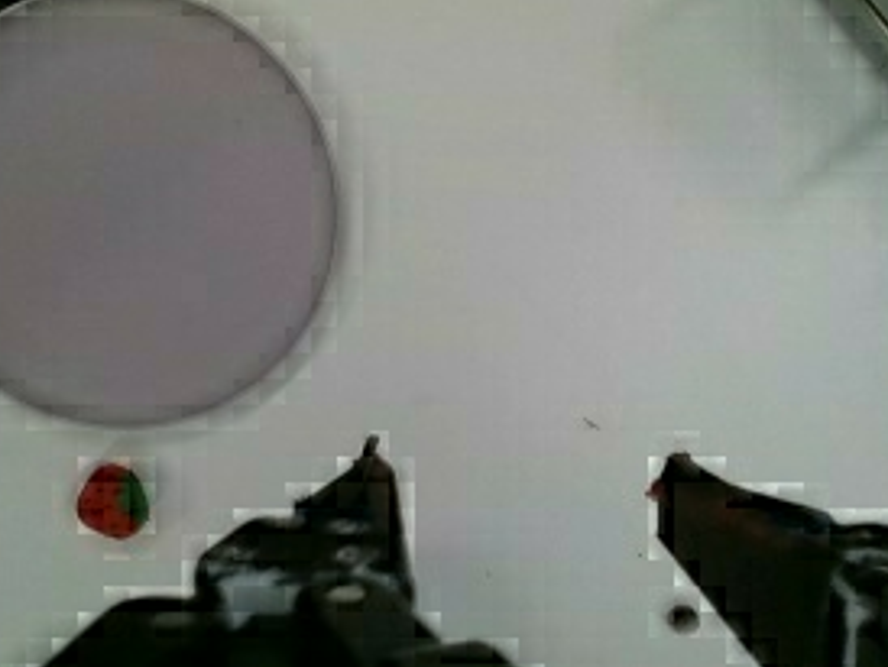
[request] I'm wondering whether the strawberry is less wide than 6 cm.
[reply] yes
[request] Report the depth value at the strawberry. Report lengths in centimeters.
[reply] 54.4 cm
